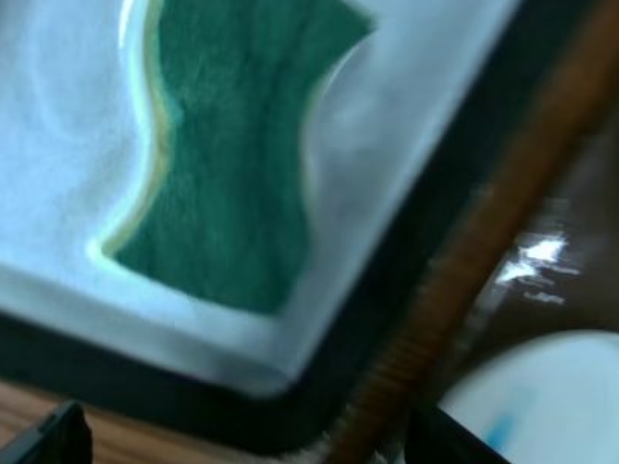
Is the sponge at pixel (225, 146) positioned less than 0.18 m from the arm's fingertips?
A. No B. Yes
B
